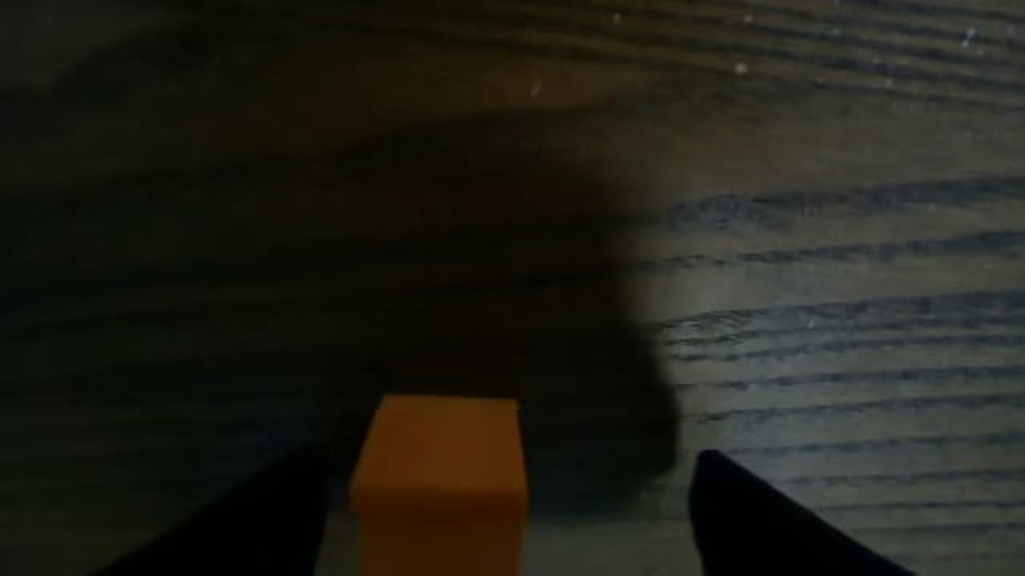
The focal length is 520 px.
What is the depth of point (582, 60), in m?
0.081
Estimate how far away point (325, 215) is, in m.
0.087
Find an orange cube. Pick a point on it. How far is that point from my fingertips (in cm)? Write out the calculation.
Where the fingertips would meet: pixel (502, 481), depth ≈ 9.6 cm
Orange cube: pixel (439, 479), depth ≈ 7.3 cm
Ahead = object depth − fingertip depth = 7.3 − 9.6 = -2.3 cm
Right of the fingertips ≈ -0.9 cm
Down from the fingertips ≈ -0.9 cm
Straight-line distance = √(ahead² + right² + down²) = √((-2.3)² + (-0.9)² + (-0.9)²) = 2.6 cm
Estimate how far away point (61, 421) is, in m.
0.096
